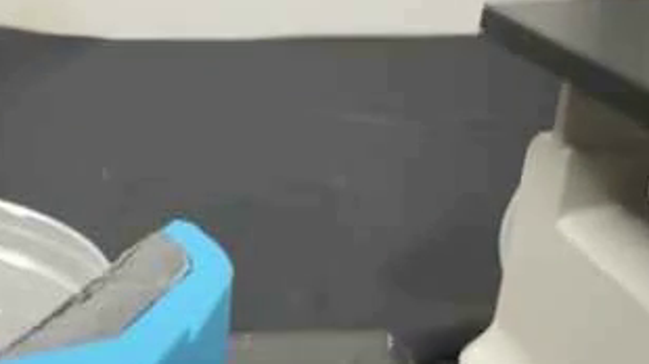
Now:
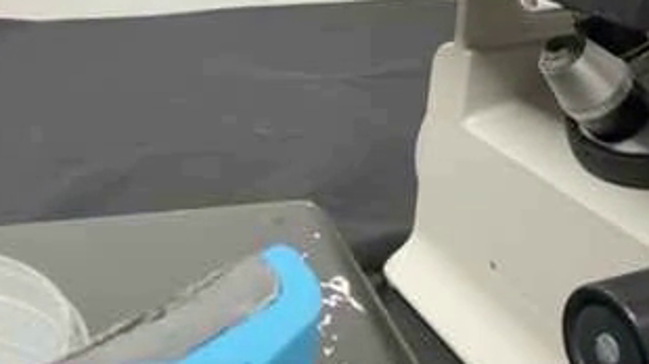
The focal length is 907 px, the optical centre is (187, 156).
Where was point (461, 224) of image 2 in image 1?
[547, 330]
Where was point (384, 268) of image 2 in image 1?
[458, 358]
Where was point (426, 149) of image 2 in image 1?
[512, 242]
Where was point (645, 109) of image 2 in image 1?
out of view
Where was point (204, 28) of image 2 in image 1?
[281, 58]
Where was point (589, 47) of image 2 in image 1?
out of view
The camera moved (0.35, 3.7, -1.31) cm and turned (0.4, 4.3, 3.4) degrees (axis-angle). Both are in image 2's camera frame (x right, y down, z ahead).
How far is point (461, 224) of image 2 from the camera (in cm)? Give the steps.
In image 1: (547, 330)
Lens distortion: small
Corrected for the turn = (547, 330) rotated by (-0.4, -4.3, -3.4) degrees = (480, 313)
Shift in y = 313 - 224 = 89 px
Pixels from centre = 313 - 156 = 157 px
Depth = (focal length * move down - pixels from centre * move ahead) / shift = (907 * 3.7 - 157 * (-1.31)) / 89 = (3355.9 - (-205.67)) / 89 = 3561.57 / 89 = 40.0 cm
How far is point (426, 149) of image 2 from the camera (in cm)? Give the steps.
In image 1: (512, 242)
Lens distortion: small
Corrected for the turn = (512, 242) rotated by (-0.4, -4.3, -3.4) degrees = (442, 229)
Shift in y = 229 - 149 = 80 px
Pixels from centre = 229 - 156 = 73 px
Depth = (focal length * move down - pixels from centre * move ahead) / shift = (907 * 3.7 - 73 * (-1.31)) / 80 = (3355.9 - (-95.63)) / 80 = 3451.53 / 80 = 43.1 cm
